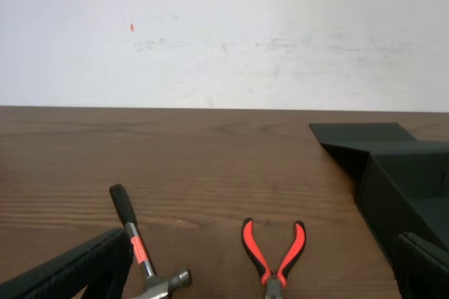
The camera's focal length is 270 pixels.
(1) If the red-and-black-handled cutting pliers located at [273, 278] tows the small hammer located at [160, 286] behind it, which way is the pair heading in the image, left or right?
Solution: Right
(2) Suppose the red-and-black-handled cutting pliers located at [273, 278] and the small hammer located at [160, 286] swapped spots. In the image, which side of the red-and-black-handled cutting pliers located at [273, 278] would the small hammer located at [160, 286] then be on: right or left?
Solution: Right
